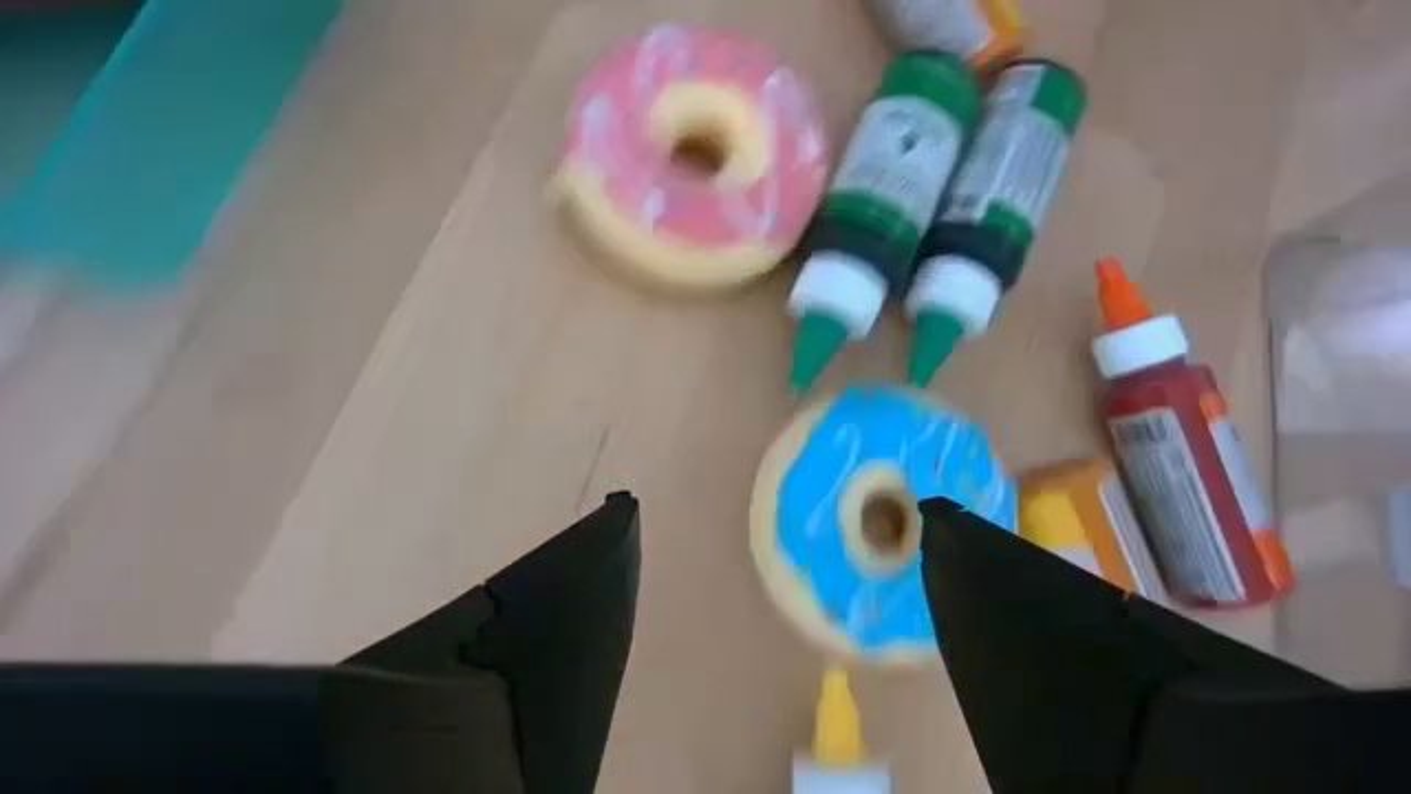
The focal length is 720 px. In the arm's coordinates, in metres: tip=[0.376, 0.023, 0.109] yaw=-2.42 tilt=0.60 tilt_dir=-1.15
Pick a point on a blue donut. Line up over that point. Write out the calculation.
Blue donut: pixel (876, 526)
Going straight down, the gripper lands at: (671, 546)
Offset right in the image ≈ 0.054 m
Offset up in the image ≈ 0.006 m
Image right, in the arm's axes = (cos(yaw), sin(yaw)) = (cos(-2.42), sin(-2.42)) = (-0.751, -0.661)
Image up, in the arm's axes = (-sin(yaw), cos(yaw)) = (0.661, -0.751)
Move = offset right × image right + offset up × image up = 0.054 × (-0.751, -0.661) + 0.006 × (0.661, -0.751) = (-0.037, -0.040) m
New position = tip + move = (0.376, 0.023) + (-0.037, -0.040) = (0.339, -0.017) m
Length of the move = √((-0.037)² + (-0.040)²) = 0.054 m
Lined up before moving (within 0.02 m)? 0.054 ≥ 0.02, so no
